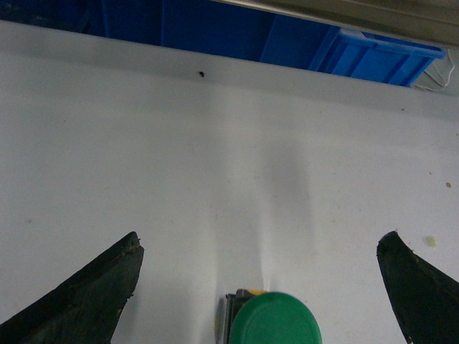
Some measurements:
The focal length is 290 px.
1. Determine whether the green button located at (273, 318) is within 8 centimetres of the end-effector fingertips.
yes
